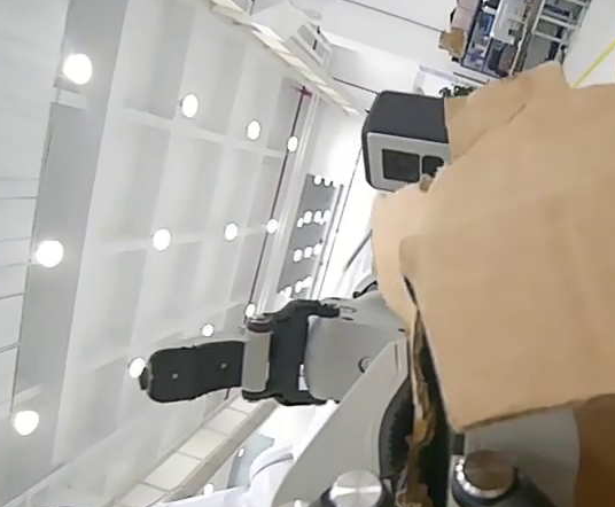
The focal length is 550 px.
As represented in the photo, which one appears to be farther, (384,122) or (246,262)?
(246,262)

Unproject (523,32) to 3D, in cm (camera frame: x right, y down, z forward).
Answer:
(150.6, -160.3, 379.2)

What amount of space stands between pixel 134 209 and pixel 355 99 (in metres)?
2.271

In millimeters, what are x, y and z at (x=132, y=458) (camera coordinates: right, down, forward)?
(-1491, 1717, 5036)

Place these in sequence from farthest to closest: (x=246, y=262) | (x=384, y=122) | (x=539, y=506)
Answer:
(x=246, y=262), (x=384, y=122), (x=539, y=506)

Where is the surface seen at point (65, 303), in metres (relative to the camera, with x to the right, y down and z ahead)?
(-1.634, 0.328, 4.303)

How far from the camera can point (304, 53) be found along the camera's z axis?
4.699 meters

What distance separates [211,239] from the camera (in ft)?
17.601

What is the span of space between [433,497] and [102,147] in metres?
4.376

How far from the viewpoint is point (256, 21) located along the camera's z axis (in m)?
4.224

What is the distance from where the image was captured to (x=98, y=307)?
4.513m

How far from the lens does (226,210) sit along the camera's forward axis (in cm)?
544.4

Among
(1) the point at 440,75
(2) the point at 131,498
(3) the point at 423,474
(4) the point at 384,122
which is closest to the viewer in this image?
(3) the point at 423,474

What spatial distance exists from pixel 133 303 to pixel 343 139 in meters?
2.464

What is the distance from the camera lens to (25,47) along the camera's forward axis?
12.290 ft

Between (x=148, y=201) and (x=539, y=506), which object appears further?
(x=148, y=201)

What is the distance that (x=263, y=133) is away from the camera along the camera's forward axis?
5.563 m

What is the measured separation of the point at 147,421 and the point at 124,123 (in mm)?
2460

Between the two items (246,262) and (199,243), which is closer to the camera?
(199,243)

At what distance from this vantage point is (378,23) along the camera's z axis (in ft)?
13.908

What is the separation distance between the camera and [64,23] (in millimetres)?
3934

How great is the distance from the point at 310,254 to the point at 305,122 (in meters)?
1.283

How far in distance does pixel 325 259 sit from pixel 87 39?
2.698 meters
